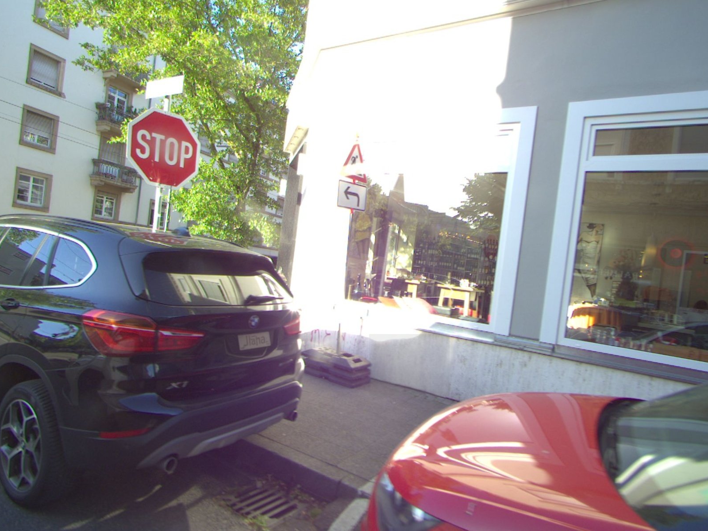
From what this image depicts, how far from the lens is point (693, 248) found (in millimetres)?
8166

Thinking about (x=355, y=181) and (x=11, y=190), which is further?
(x=11, y=190)

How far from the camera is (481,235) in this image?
14943 mm

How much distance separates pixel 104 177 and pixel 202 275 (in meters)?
28.9

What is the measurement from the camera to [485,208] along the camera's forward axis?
10.8 meters

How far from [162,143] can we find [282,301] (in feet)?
10.8

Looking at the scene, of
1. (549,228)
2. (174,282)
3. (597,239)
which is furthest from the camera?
(597,239)

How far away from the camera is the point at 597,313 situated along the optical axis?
810cm

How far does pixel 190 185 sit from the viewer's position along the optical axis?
5.79 metres

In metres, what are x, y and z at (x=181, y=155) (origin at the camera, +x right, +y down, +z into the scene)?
(-2.17, -1.32, 5.54)

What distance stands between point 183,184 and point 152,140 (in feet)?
1.95

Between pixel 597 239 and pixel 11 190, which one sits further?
pixel 11 190

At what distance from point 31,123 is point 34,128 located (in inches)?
11.4

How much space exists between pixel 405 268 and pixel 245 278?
41.4 ft

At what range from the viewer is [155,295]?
2.41 m

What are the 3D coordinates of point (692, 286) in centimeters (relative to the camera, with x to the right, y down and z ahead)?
(637, 38, 815)

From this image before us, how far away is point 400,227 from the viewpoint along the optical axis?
21.9ft

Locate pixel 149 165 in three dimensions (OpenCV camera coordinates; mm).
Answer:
(-2427, -1145, 5249)

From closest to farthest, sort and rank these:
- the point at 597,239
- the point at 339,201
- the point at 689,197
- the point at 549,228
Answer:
the point at 549,228 < the point at 339,201 < the point at 689,197 < the point at 597,239

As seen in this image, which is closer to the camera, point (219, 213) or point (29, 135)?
point (219, 213)

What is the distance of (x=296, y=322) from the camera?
10.4 ft

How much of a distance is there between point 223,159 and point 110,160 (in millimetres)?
18250

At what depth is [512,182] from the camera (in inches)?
198
